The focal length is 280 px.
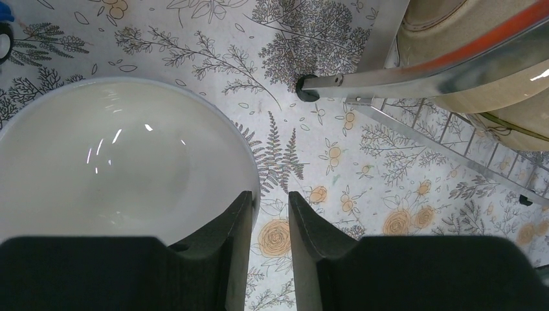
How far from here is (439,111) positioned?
304 mm

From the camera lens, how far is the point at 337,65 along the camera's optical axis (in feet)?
0.819

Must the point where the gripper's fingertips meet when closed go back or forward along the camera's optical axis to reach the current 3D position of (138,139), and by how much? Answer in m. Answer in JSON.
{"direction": "forward", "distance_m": 0.020}

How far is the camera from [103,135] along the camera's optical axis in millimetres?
155

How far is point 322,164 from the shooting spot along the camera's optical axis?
10.50 inches

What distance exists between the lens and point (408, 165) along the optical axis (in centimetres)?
30.5

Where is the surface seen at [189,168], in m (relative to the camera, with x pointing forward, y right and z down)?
(0.184, -0.057, 0.007)

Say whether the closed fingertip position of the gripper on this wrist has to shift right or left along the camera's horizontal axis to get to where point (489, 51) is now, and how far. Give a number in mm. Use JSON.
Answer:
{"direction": "right", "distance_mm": 79}

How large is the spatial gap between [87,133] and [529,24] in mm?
191

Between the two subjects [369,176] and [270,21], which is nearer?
[270,21]

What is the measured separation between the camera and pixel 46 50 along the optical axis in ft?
0.581

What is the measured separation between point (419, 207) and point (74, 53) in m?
0.357

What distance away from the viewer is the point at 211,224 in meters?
0.095

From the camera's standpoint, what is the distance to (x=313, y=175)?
0.872ft

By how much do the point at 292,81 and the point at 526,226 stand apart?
433mm

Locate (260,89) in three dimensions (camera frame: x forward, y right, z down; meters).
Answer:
(0.231, -0.013, -0.057)

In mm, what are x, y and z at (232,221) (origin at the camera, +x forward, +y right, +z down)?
(98, -15, 22)

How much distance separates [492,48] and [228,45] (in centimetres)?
17.0

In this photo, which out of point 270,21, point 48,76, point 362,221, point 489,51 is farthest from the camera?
point 362,221

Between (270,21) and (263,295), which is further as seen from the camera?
(263,295)

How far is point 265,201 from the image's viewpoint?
0.254 m

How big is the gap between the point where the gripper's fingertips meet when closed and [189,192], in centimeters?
6.8

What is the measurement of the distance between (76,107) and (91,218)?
68mm

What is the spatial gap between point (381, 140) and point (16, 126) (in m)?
0.275

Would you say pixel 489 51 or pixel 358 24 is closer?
pixel 489 51

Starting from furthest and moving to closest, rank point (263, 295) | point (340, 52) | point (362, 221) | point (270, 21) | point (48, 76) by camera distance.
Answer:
1. point (362, 221)
2. point (263, 295)
3. point (340, 52)
4. point (270, 21)
5. point (48, 76)

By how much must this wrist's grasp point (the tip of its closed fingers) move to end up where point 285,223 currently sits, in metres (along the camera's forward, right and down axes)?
(0.118, 0.012, 0.044)
